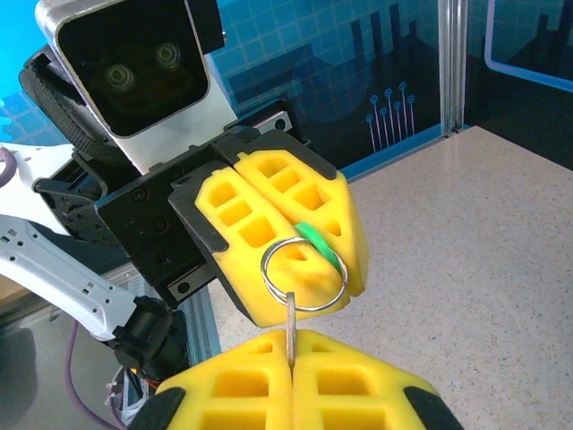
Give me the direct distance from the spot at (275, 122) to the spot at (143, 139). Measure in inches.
2.4
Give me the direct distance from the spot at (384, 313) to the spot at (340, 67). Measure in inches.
19.5
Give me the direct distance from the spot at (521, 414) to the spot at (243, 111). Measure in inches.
25.4
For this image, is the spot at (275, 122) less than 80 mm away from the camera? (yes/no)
No
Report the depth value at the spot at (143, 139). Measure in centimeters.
14.3
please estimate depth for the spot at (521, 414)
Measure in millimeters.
395
